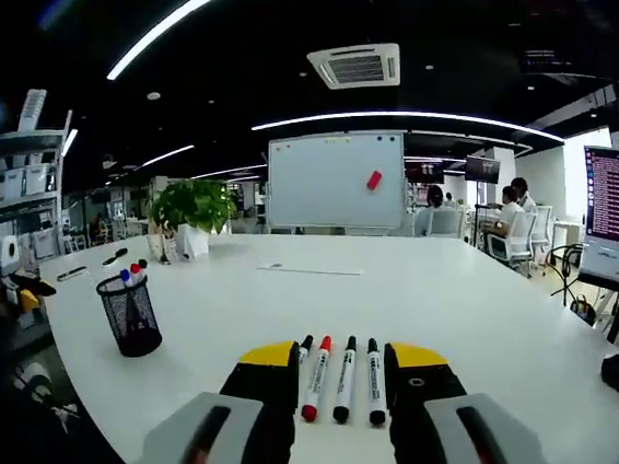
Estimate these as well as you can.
depth to point (x=322, y=383) ... 19 cm
point (x=408, y=300) depth (from camera) ... 39 cm
closer to viewer point (x=430, y=232) vs point (x=480, y=384) ... point (x=480, y=384)
viewer distance to point (x=502, y=257) ... 196 cm
estimated depth of point (x=364, y=329) ... 31 cm
point (x=354, y=49) distance from lens ... 174 cm
